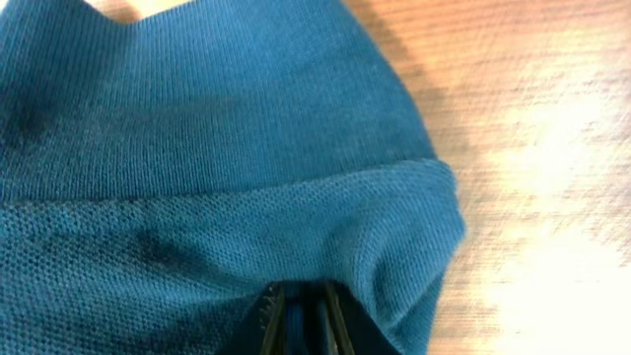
How far away does the spot at (174, 264) sit from the point where this was shot?
[1] 18.3 cm
[2] 9.0 cm
Answer: [2]
How far away does the spot at (29, 25) sit from the point where this was shot?
[1] 5.7 cm
[2] 8.9 cm
Answer: [2]
How far away does the spot at (587, 305) sit from the point where this was shot?
[1] 39.6 cm
[2] 10.3 cm
[3] 77.4 cm
[4] 20.2 cm
Answer: [2]
How far away does the spot at (561, 321) sit from the point where this was shot?
[1] 4.9 cm
[2] 10.5 cm
Answer: [2]
